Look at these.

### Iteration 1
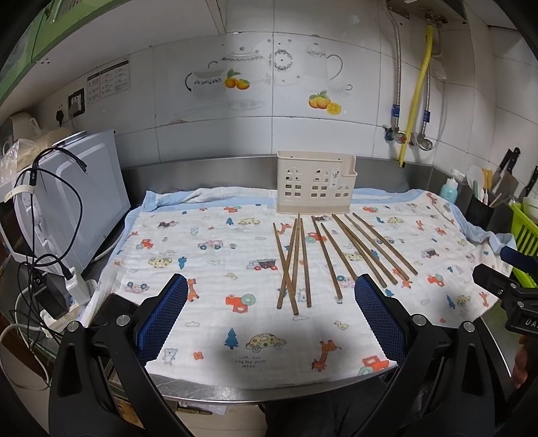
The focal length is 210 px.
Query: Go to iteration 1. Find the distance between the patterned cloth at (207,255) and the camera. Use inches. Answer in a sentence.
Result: The depth of the patterned cloth at (207,255) is 14.8 in.

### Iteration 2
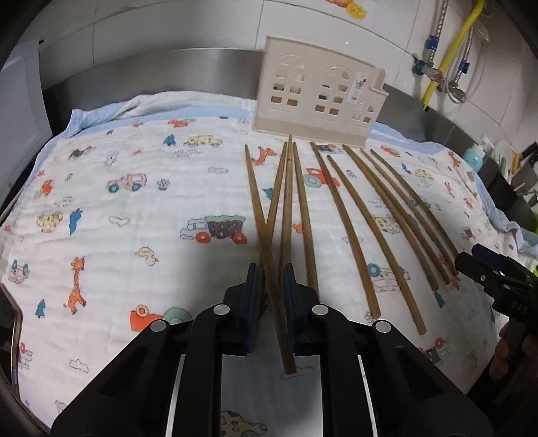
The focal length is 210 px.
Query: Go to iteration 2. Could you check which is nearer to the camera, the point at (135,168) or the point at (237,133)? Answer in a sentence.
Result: When the point at (135,168) and the point at (237,133) are compared by distance to the camera, the closer is the point at (135,168).
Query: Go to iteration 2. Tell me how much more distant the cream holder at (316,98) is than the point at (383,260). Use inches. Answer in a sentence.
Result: The cream holder at (316,98) is more remote from the camera than the point at (383,260) by 2.9 in.

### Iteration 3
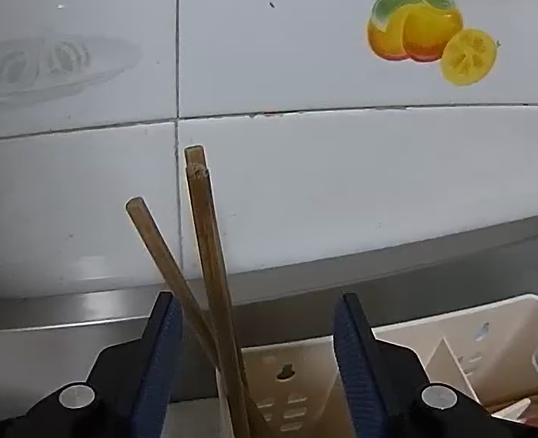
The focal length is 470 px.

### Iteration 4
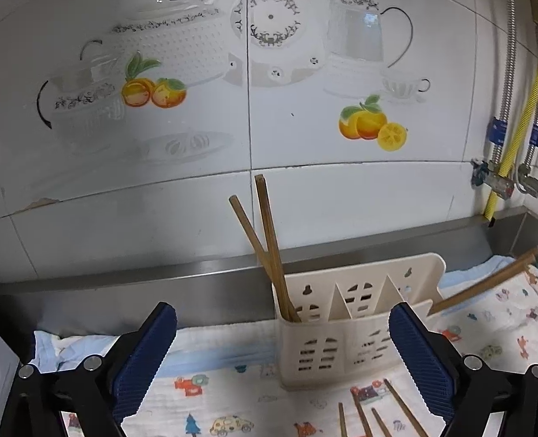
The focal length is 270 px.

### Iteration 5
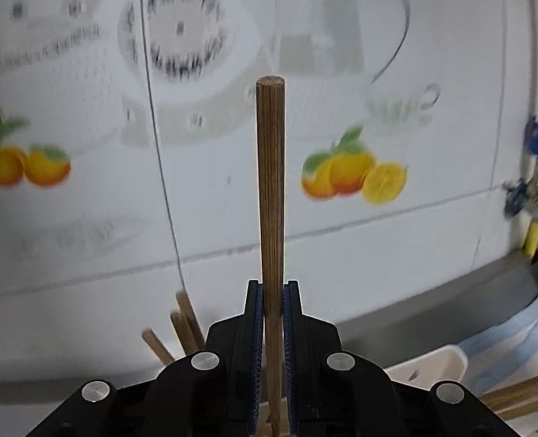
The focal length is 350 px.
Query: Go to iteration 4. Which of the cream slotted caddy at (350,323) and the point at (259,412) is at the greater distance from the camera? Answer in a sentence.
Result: Depth comparison of the cream slotted caddy at (350,323) and the point at (259,412): the farther is the point at (259,412).
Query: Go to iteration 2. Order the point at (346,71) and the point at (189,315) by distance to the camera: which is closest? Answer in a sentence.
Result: The nearer to the camera, of the point at (346,71) and the point at (189,315), is the point at (189,315).
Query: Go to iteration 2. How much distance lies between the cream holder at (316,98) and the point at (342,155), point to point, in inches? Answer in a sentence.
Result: The cream holder at (316,98) and the point at (342,155) are 3.6 in apart.
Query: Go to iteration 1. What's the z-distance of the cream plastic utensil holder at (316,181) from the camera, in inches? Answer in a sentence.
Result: The estimated depth of the cream plastic utensil holder at (316,181) from the camera is 18.3 in.
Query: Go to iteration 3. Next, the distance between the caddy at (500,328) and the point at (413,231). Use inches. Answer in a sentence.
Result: Between the caddy at (500,328) and the point at (413,231), the distance is 4.0 in.
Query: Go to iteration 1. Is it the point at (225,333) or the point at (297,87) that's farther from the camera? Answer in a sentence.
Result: For the point at (225,333) versus the point at (297,87), the deeper object is the point at (297,87).
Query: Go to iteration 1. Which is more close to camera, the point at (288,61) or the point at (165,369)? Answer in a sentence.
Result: In the comparison between the point at (288,61) and the point at (165,369), the closer to the camera is the point at (165,369).
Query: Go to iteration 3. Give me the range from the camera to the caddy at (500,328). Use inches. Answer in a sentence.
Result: The distance between the lens and the caddy at (500,328) is 10.5 in.
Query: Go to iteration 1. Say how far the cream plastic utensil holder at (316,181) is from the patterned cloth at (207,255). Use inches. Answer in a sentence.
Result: The segment joining the cream plastic utensil holder at (316,181) and the patterned cloth at (207,255) has a length of 11.2 in.
